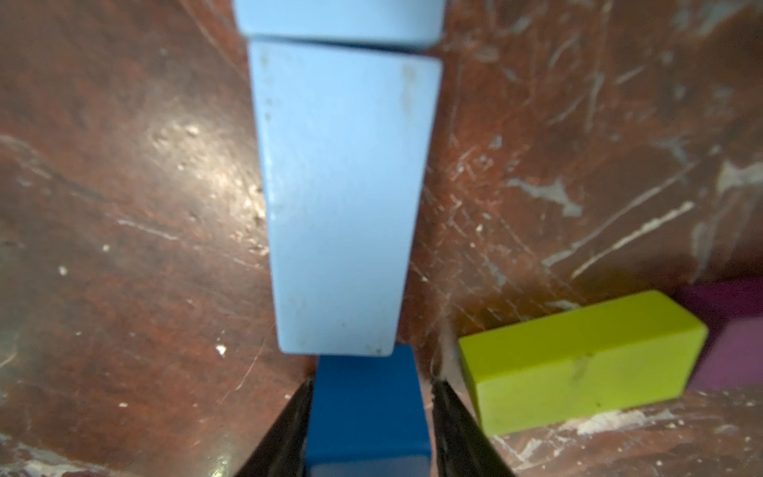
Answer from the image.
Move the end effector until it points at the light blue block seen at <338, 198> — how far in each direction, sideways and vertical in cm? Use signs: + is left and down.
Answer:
[0.7, -7.2]
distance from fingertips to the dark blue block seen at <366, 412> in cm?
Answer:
2.9
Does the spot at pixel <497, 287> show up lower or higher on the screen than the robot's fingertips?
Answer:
higher
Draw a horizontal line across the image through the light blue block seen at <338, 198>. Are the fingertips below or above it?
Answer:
below
